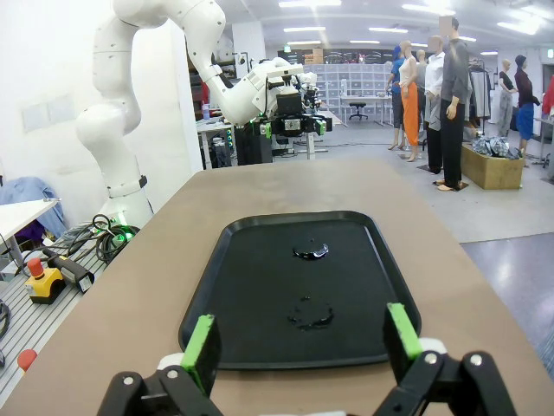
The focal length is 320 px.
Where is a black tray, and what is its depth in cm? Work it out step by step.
Location: (264, 292)
Endpoints: (193, 296), (406, 285)
Size in pixels = √((406 − 193)² + (296 − 285)²) = 213 px
True size ≈ 25.5 cm
Distance from the camera = focal length × true size ÷ size in pixels = 320 × 25.5 ÷ 213 = 38.3 cm
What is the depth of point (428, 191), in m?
2.852
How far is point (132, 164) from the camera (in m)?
0.817
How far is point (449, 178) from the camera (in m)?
2.792
